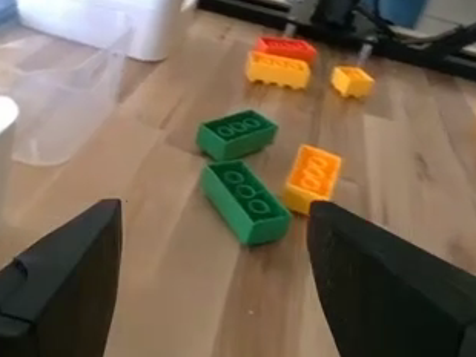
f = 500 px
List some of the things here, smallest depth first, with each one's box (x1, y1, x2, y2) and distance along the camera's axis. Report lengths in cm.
- green toy brick: [201, 161, 292, 245], 32.2 cm
- orange toy brick: [281, 146, 342, 215], 36.8 cm
- green toy brick: [197, 110, 278, 161], 40.4 cm
- orange toy brick: [246, 51, 310, 89], 53.8 cm
- orange toy brick: [332, 66, 375, 98], 54.5 cm
- orange toy brick: [253, 37, 316, 64], 57.8 cm

